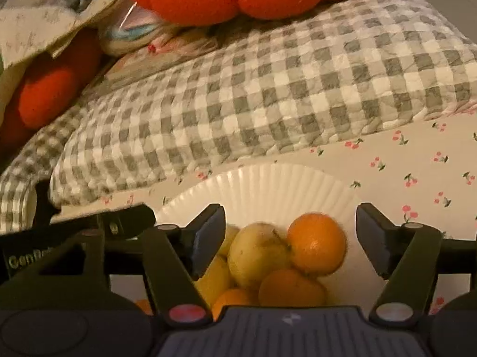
Which sits further from the lens, the orange near (317, 244) or the white paper plate?

The white paper plate is the farther one.

Determine the physical width of the orange near (317, 244). Use inches.

Close to 1.3 inches.

What's the 3D distance the orange near (317, 244) to the white paper plate near (255, 192) in inches?

They're about 3.6 inches apart.

